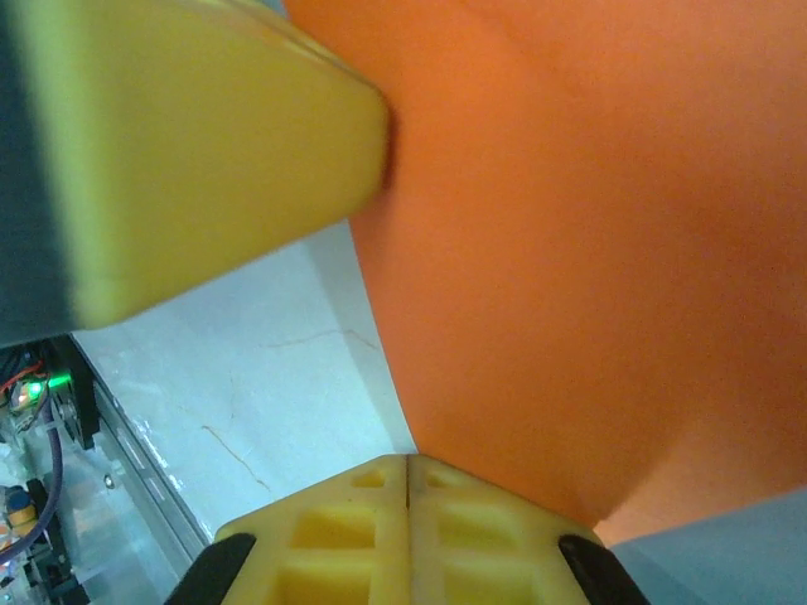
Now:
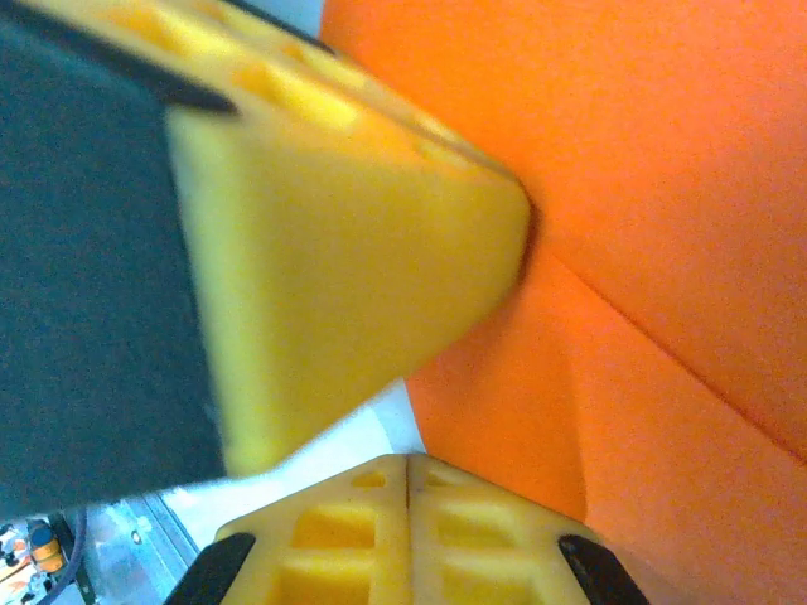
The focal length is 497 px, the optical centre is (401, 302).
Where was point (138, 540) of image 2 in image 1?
[110, 483]
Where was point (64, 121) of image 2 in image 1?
out of view
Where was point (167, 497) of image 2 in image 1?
[139, 431]
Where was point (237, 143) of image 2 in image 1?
out of view
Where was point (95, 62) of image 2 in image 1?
out of view
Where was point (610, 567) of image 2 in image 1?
on the gripper
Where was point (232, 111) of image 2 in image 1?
out of view
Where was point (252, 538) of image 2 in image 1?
on the gripper
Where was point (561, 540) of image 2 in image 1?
on the gripper
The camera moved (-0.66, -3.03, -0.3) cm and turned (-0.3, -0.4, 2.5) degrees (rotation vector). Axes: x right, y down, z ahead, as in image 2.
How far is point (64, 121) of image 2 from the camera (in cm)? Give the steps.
In image 1: out of view, so can't triangulate
Depth by eye ≈ 2.9 cm
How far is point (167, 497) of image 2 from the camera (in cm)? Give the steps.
In image 1: (139, 431)
Lens distortion: small
Corrected for the turn = (139, 431) rotated by (0.3, 0.4, -2.5) degrees = (150, 439)
Disparity in y = 439 − 497 = -58 px
Pixels from centre = 439 − 302 = 137 px
Depth = (focal length × move down − pixels from centre × move ahead) ÷ disparity = (497 × (-3.03) − 137 × (-0.3)) ÷ (-58) = (-1505.91 − (-41.1)) ÷ (-58) = -1464.81 ÷ (-58) = 25.3 cm
